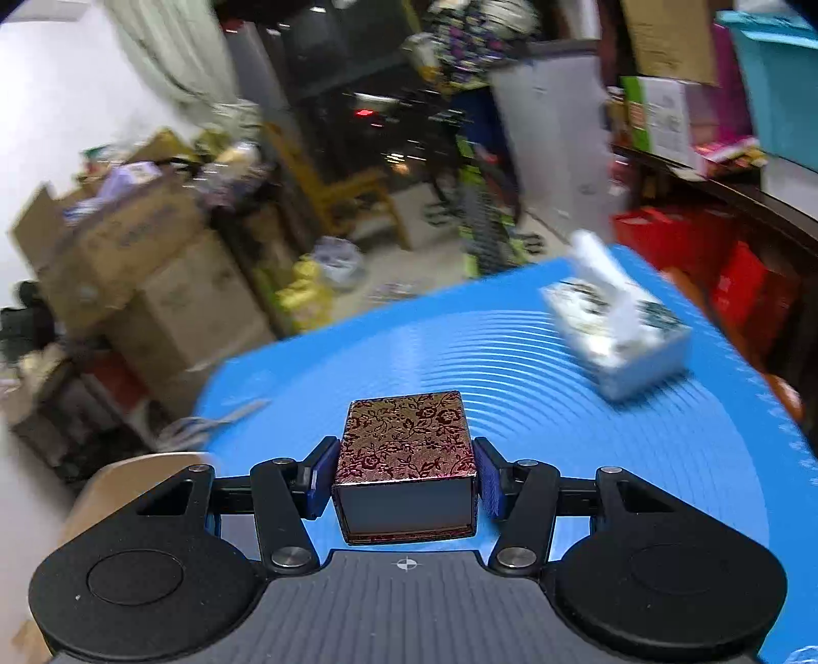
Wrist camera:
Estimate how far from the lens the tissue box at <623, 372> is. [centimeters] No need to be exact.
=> 27 centimeters.
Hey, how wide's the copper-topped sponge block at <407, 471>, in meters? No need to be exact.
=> 0.04 meters.
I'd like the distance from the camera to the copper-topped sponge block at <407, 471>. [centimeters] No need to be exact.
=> 11 centimeters.
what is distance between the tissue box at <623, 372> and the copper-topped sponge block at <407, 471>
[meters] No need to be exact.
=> 0.24 meters.
